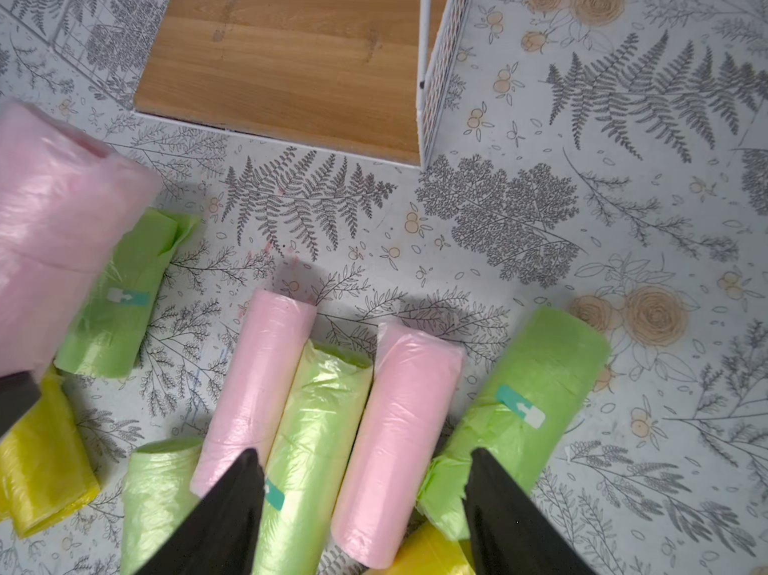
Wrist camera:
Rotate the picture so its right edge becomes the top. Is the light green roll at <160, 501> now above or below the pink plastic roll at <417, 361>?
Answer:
below
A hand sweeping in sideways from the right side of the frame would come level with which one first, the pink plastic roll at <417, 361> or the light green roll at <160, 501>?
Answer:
the pink plastic roll
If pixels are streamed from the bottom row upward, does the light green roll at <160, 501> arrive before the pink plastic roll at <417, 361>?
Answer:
yes
